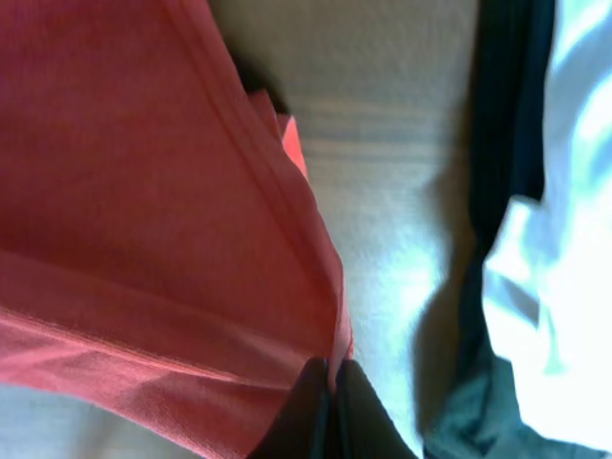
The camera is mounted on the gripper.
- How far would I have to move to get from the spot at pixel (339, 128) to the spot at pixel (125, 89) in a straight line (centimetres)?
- Just about 9.2 centimetres.
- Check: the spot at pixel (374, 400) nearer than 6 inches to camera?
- Yes
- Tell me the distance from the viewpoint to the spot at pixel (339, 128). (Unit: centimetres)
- The depth is 19.7 centimetres.
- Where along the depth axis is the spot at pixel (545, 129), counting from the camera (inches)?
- That's 6.3 inches.
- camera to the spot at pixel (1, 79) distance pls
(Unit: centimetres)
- Around 16.4 centimetres.
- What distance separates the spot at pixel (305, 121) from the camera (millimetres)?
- Maybe 196 millimetres.
